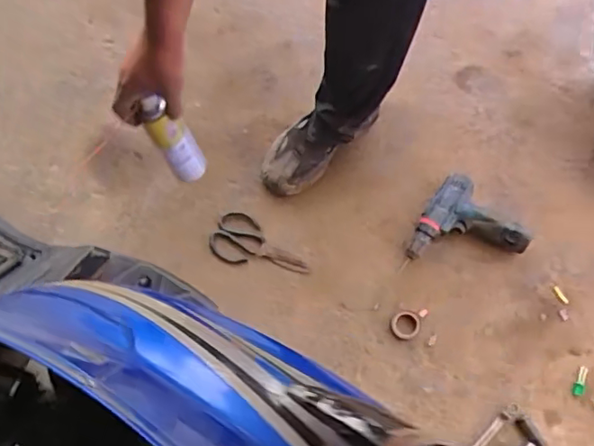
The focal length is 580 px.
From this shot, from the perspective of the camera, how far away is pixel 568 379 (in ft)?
3.506

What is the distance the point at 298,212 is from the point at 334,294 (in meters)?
0.183

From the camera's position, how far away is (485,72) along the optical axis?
4.200 feet

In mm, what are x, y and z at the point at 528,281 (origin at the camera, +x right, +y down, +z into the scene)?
(431, 112, 1127)

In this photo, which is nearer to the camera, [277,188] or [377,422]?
[377,422]

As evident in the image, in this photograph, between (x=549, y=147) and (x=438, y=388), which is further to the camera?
(x=549, y=147)

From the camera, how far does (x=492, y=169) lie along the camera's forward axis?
1205mm

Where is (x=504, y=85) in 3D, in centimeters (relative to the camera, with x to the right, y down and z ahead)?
(42.4, -28.1, 126.7)

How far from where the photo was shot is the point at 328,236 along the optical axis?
1160 millimetres

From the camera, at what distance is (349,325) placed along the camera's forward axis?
109.8 centimetres

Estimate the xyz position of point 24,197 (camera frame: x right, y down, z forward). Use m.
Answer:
(-0.568, -0.052, 1.187)

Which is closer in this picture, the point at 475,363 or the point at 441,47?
the point at 475,363

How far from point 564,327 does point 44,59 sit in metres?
1.219

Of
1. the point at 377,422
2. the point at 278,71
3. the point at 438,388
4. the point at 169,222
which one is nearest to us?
the point at 377,422

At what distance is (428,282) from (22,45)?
3.411 ft

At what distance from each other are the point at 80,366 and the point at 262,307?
729mm

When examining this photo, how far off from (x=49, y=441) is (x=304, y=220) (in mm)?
656

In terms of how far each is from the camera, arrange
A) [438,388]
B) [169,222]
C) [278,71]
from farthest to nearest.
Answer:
[278,71]
[169,222]
[438,388]

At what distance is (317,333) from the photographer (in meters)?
1.091

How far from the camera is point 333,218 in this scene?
1172 mm

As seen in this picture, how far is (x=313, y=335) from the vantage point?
108.9cm

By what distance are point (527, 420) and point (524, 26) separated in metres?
0.798

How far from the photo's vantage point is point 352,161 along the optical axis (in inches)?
48.09
